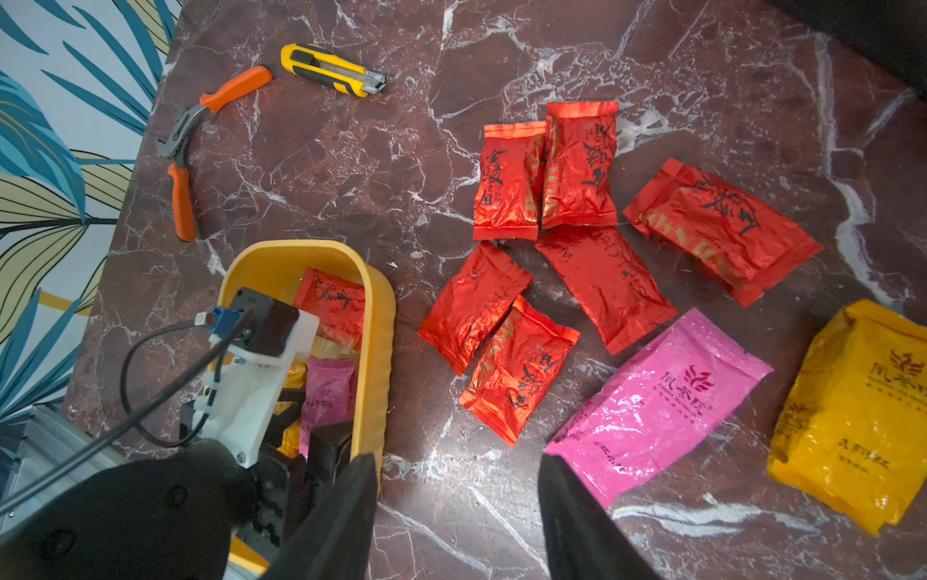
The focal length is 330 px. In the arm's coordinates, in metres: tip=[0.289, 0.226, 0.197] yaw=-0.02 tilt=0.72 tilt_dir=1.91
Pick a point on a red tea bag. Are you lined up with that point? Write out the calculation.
Red tea bag: at (519, 365)
Where the gripper would land if lowered straight down: (521, 402)
Offset right in the picture ≈ 0.000 m
Offset up in the picture ≈ 0.025 m
Picture right, in the arm's axes = (cos(yaw), sin(yaw)) = (cos(-0.02), sin(-0.02)) = (1.000, -0.020)
Picture up, in the arm's axes = (-sin(yaw), cos(yaw)) = (0.020, 1.000)
Move = offset right * picture right + offset up * picture up = 0.000 * (1.000, -0.020) + 0.025 * (0.020, 1.000) = (0.001, 0.025) m
Target = tip + move = (0.289, 0.226) + (0.001, 0.025) = (0.290, 0.251) m
Length of the move = sqrt(0.001^2 + 0.025^2) = 0.025 m
Lined up (within 0.02 m)? 0.025 >= 0.02, so no
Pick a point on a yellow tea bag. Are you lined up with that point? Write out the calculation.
Yellow tea bag: at (835, 462)
Where the gripper would land if lowered straight down: (521, 402)
Offset right in the picture ≈ 0.172 m
Offset up in the picture ≈ -0.022 m
Picture right, in the arm's axes = (cos(yaw), sin(yaw)) = (cos(-0.02), sin(-0.02)) = (1.000, -0.020)
Picture up, in the arm's axes = (-sin(yaw), cos(yaw)) = (0.020, 1.000)
Move = offset right * picture right + offset up * picture up = 0.172 * (1.000, -0.020) + (-0.022) * (0.020, 1.000) = (0.172, -0.025) m
Target = tip + move = (0.289, 0.226) + (0.172, -0.025) = (0.461, 0.201) m
Length of the move = sqrt(0.172^2 + (-0.025)^2) = 0.174 m
Lined up (within 0.02 m)? 0.174 >= 0.02, so no
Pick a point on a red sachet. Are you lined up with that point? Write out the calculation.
Red sachet: at (751, 244)
Where the gripper would land if lowered straight down: (521, 402)
Offset right in the picture ≈ 0.152 m
Offset up in the picture ≈ 0.098 m
Picture right, in the arm's axes = (cos(yaw), sin(yaw)) = (cos(-0.02), sin(-0.02)) = (1.000, -0.020)
Picture up, in the arm's axes = (-sin(yaw), cos(yaw)) = (0.020, 1.000)
Move = offset right * picture right + offset up * picture up = 0.152 * (1.000, -0.020) + 0.098 * (0.020, 1.000) = (0.154, 0.095) m
Target = tip + move = (0.289, 0.226) + (0.154, 0.095) = (0.443, 0.321) m
Length of the move = sqrt(0.154^2 + 0.095^2) = 0.181 m
Lined up (within 0.02 m)? 0.181 >= 0.02, so no
